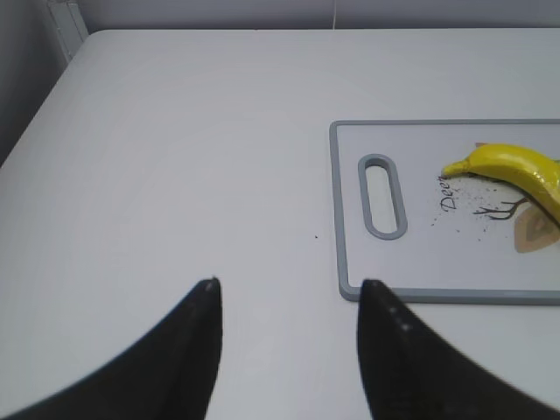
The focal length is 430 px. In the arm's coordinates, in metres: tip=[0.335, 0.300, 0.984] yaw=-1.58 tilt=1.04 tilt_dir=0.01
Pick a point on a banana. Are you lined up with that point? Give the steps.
Banana: pixel (521, 166)
Going straight down, the gripper lands: below the picture
Error right in the picture ≈ 0.221 m
Error up in the picture ≈ 0.236 m
Picture right, in the arm's axes = (cos(yaw), sin(yaw)) = (cos(-1.58), sin(-1.58)) = (-0.009, -1.000)
Picture up, in the arm's axes = (-sin(yaw), cos(yaw)) = (1.000, -0.009)
Move = error right × picture right + error up × picture up = 0.221 × (-0.009, -1.000) + 0.236 × (1.000, -0.009) = (0.234, -0.223) m
Target = tip + move = (0.335, 0.300) + (0.234, -0.223) = (0.569, 0.077) m
Distance to move = √(0.234² + (-0.223)²) = 0.323 m
Lined up (within 0.02 m)? 0.323 ≥ 0.02, so no
